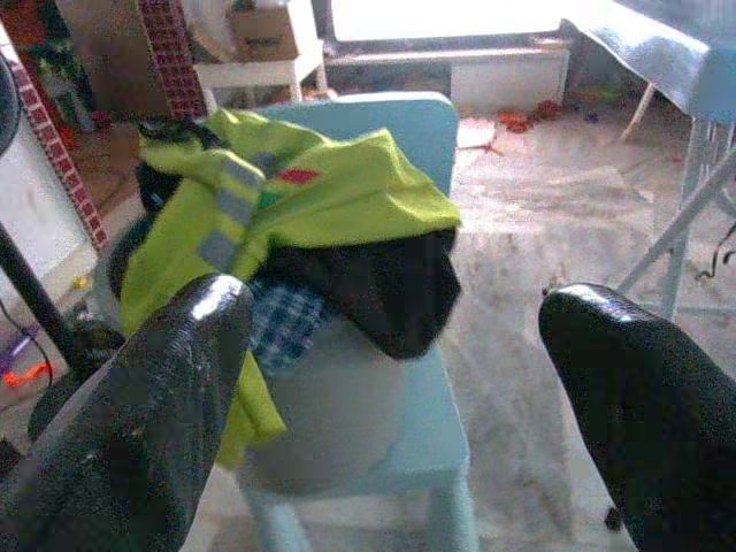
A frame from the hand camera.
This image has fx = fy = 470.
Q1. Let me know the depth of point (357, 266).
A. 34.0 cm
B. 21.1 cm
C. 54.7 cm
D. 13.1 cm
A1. A

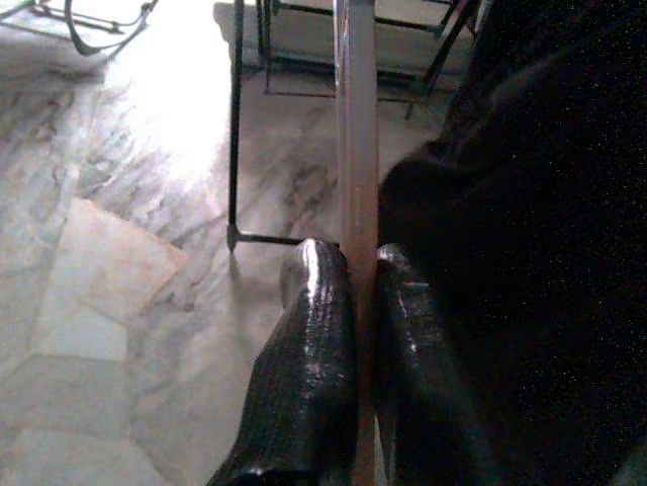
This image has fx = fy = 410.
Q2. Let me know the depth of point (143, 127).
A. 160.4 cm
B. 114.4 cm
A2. B

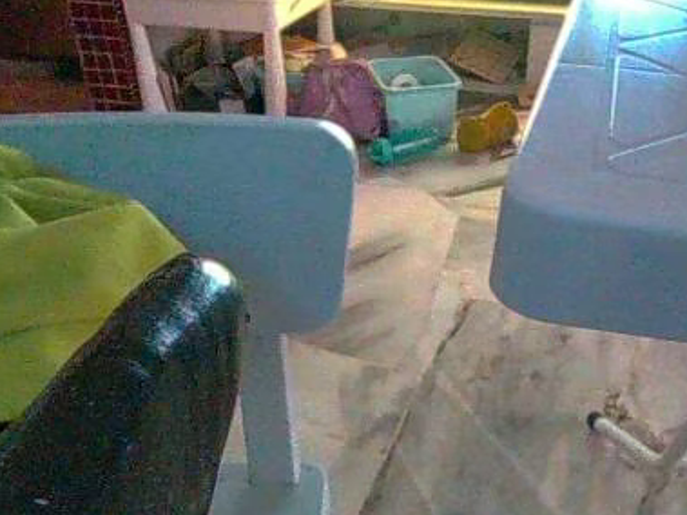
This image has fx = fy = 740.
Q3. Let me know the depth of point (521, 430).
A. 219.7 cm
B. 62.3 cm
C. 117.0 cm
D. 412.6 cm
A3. C

